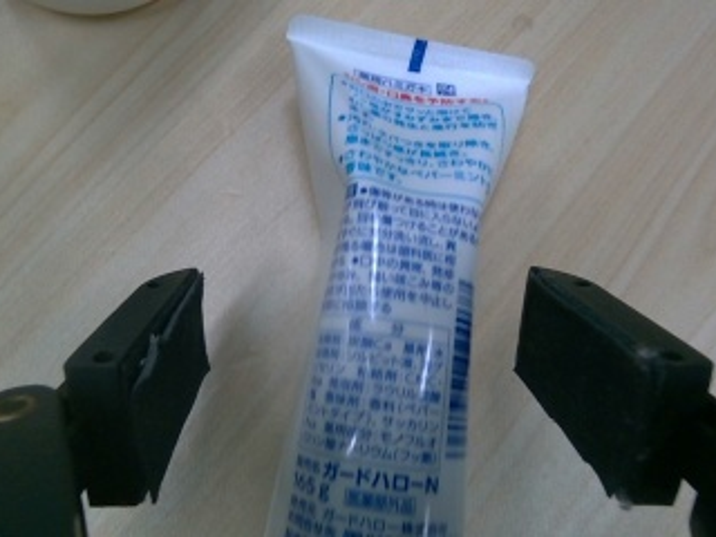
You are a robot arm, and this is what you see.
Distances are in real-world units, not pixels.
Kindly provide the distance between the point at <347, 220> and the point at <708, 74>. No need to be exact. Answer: roughly 13 centimetres
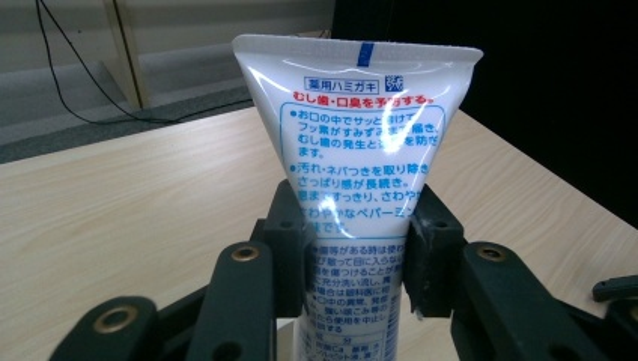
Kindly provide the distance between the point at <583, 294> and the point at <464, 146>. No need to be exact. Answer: roughly 22 centimetres
